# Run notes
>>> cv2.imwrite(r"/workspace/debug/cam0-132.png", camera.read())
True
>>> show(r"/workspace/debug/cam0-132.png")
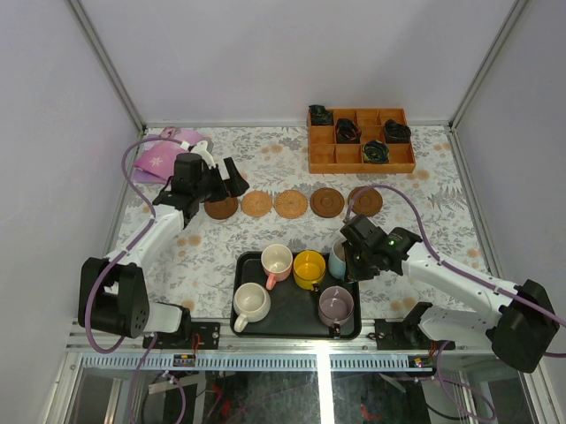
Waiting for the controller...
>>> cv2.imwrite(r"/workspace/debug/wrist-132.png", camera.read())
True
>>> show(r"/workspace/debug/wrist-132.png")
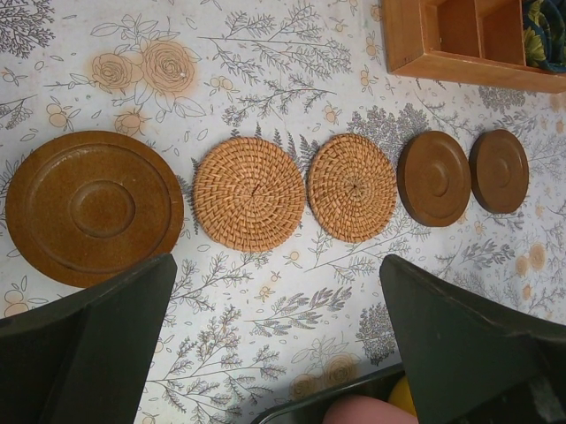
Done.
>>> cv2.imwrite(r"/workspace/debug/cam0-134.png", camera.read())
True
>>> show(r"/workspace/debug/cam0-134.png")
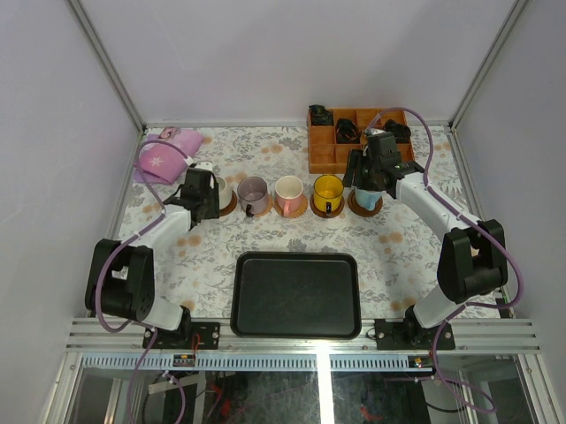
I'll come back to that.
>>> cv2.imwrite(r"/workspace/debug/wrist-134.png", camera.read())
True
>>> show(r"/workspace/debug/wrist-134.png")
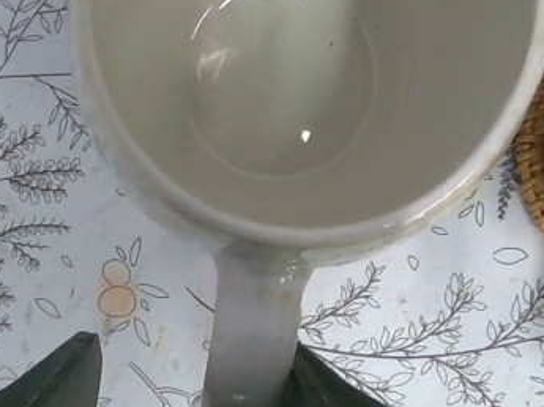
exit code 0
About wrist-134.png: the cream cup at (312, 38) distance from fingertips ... 8 cm
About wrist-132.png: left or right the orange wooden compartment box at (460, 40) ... right
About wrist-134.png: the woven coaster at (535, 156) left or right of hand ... right
